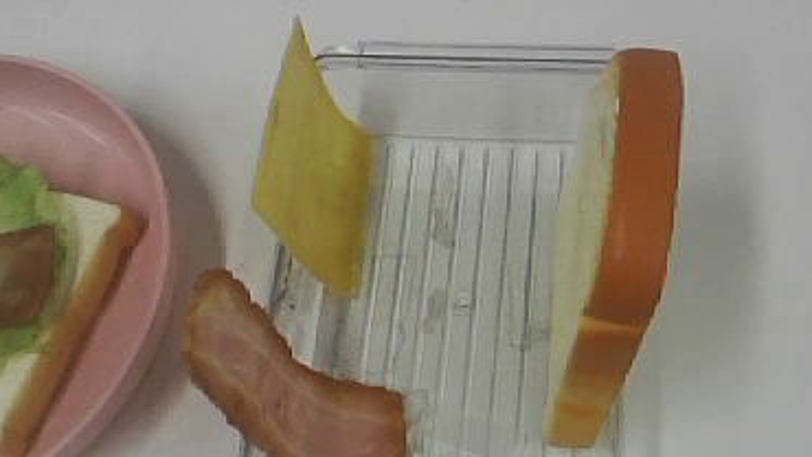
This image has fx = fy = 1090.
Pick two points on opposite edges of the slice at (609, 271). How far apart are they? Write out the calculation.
True size: about 14.0 cm
Edge pixels: (593, 442), (632, 49)
Size in the image = sqrt((632 - 593)^2 + (442 - 49)^2) = 395 px
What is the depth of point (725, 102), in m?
0.481
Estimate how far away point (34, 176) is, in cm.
45.1
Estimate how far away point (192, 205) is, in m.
0.480
